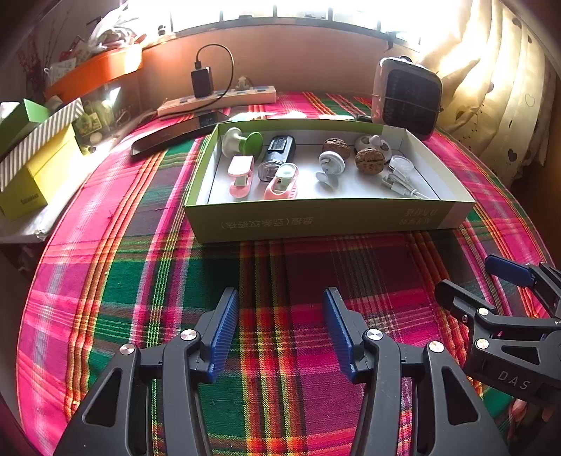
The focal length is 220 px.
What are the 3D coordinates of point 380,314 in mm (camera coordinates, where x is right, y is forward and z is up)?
(62, 117, -47)

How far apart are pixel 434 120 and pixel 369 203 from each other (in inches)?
10.90

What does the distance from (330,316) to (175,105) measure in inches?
18.24

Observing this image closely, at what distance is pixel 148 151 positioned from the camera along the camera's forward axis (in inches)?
9.44

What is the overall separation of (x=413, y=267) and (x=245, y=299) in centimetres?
12.0

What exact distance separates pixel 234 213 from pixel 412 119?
31.7cm

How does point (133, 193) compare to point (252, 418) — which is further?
point (133, 193)

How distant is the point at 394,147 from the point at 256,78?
41.7 centimetres

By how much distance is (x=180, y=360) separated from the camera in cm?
6.1

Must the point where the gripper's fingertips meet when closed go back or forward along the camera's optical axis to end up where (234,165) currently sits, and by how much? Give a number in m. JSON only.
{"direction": "forward", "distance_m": 0.038}

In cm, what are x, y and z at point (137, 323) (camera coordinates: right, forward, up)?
(-9.3, 11.1, -5.5)

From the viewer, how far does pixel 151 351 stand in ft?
0.22

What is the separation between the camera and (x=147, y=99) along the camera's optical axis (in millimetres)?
439

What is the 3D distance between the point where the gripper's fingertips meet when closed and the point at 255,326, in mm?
26

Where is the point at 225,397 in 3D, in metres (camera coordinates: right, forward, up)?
(-0.028, 0.088, -0.083)

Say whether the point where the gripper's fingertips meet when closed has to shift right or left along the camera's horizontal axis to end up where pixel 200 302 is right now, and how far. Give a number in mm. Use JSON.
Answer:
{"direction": "left", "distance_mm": 49}

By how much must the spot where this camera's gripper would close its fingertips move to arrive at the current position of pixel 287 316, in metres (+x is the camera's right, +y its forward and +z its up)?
(0.004, -0.012, -0.010)

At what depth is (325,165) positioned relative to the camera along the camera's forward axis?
18.7 centimetres

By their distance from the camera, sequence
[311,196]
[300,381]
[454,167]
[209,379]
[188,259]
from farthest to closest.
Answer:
[454,167] > [311,196] > [188,259] > [300,381] > [209,379]

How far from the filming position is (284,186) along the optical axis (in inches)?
6.19

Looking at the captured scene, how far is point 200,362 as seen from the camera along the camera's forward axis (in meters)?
0.07

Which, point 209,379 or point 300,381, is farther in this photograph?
point 300,381

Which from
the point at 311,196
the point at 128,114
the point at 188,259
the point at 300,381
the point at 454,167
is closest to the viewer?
the point at 300,381

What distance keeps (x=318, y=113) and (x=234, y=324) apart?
14.32 inches

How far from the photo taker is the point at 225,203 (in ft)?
0.40

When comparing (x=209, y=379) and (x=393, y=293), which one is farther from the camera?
(x=393, y=293)

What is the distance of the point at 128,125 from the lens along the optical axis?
0.38 metres
